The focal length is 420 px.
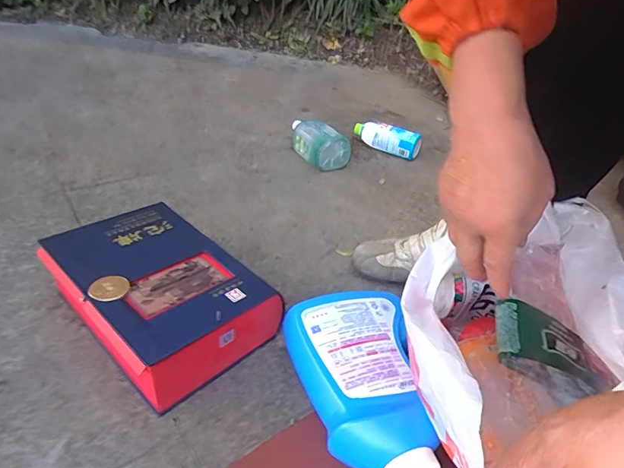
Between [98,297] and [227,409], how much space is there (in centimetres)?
20.4

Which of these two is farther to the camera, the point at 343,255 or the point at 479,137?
the point at 343,255

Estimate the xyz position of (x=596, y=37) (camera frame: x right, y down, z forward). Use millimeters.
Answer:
(283, -195, 413)

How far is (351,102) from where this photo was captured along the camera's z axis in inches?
59.76

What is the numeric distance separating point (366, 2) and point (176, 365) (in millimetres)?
2152

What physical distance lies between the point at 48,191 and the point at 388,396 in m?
0.780

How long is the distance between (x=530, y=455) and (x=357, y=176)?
2.982ft

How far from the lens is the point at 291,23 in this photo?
2123 millimetres

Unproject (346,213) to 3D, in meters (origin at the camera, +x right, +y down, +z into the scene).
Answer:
(0.074, -0.044, 0.902)

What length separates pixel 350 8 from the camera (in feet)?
6.945

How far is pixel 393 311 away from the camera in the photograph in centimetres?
56.0

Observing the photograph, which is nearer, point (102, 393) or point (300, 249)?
point (102, 393)

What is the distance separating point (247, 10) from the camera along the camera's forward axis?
2142mm

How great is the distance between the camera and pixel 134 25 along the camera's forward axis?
214.0 centimetres

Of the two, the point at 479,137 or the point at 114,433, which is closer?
the point at 479,137

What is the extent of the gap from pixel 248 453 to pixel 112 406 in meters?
0.175

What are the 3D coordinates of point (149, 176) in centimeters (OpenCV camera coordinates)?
(-35.7, -12.6, 96.0)

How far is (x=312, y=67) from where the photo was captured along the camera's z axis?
189.4 centimetres

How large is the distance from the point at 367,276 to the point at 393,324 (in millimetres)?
193

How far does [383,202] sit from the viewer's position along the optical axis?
961 mm

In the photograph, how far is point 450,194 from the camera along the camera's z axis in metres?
0.325

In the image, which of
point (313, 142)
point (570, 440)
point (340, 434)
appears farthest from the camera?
point (313, 142)

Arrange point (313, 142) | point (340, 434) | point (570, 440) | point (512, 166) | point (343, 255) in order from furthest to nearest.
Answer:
point (313, 142)
point (343, 255)
point (340, 434)
point (512, 166)
point (570, 440)
